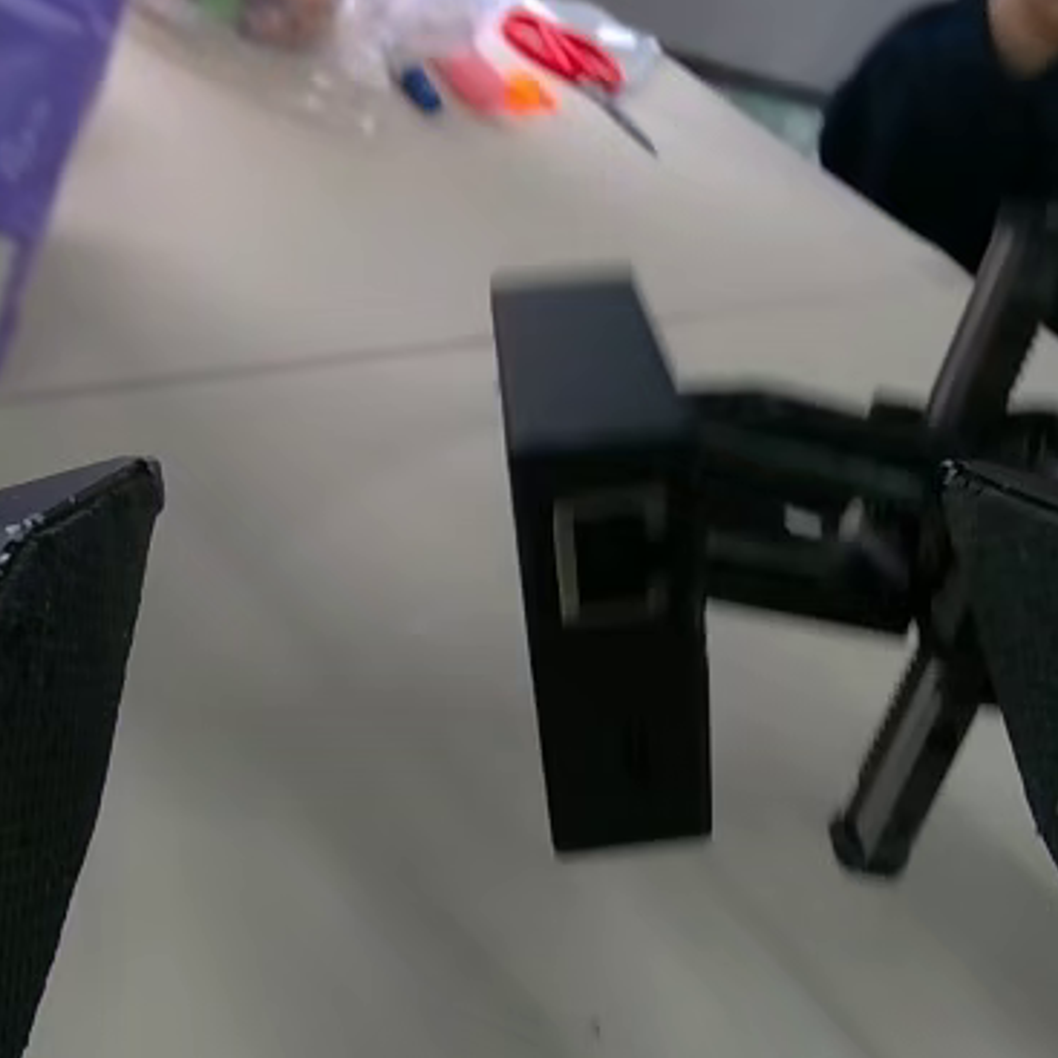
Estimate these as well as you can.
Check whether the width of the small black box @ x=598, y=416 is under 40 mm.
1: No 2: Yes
2
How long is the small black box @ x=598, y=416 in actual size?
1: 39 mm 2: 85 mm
2
